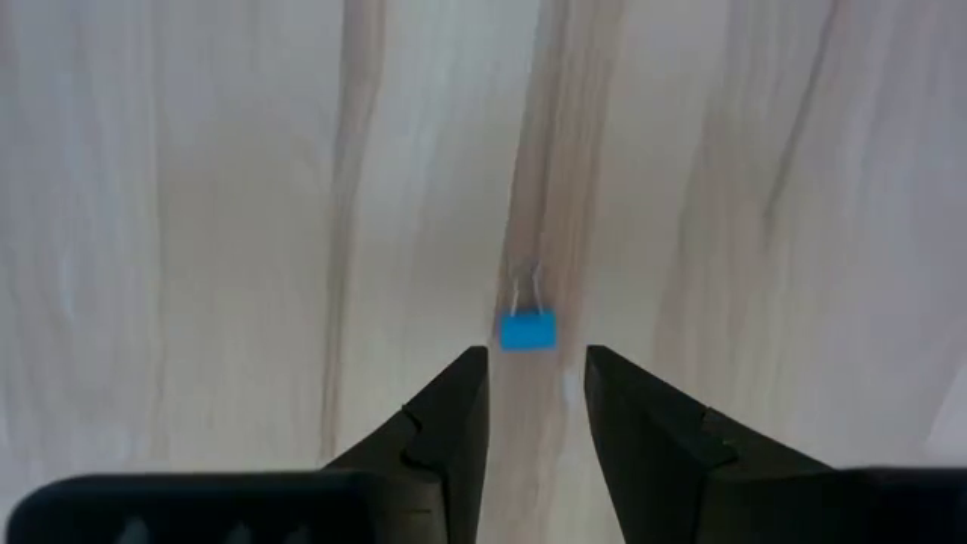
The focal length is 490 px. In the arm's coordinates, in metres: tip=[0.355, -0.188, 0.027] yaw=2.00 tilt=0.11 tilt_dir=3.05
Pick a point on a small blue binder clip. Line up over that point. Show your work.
Small blue binder clip: pixel (526, 330)
Going straight down, the gripper lands at: (517, 316)
Offset right in the picture ~ 0.002 m
Offset up in the picture ~ -0.004 m
Picture right, in the arm's axes = (cos(yaw), sin(yaw)) = (cos(2.00), sin(2.00)) = (-0.416, 0.909)
Picture up, in the arm's axes = (-sin(yaw), cos(yaw)) = (-0.909, -0.416)
Move = offset right * picture right + offset up * picture up = 0.002 * (-0.416, 0.909) + (-0.004) * (-0.909, -0.416) = (0.003, 0.003) m
Target = tip + move = (0.355, -0.188) + (0.003, 0.003) = (0.358, -0.185) m
Distance to move = sqrt(0.003**2 + 0.003**2) = 0.004 m
Already lined up (within 0.02 m)? 0.004 < 0.02, so yes
